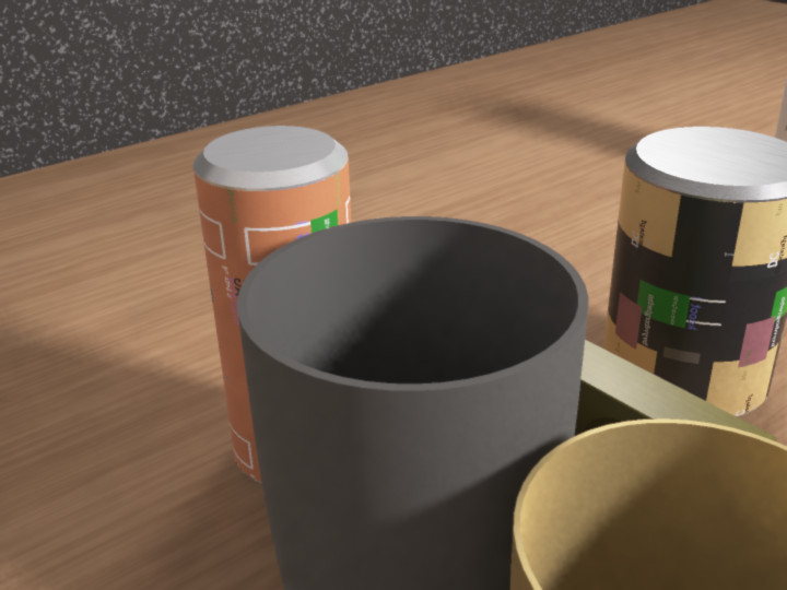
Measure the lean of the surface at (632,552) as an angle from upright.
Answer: 2 degrees
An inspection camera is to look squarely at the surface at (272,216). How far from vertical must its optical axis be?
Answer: 90 degrees
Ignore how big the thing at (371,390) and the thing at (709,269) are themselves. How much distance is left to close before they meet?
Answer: 8.7 centimeters
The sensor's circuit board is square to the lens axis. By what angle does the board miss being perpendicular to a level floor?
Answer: 30 degrees
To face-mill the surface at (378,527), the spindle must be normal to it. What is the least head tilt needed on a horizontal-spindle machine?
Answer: 1 degree
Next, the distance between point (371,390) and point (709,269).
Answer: 18.6 centimeters
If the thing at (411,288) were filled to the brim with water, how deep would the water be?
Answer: 11.0 centimeters
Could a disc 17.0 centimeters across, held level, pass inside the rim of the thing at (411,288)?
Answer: nope
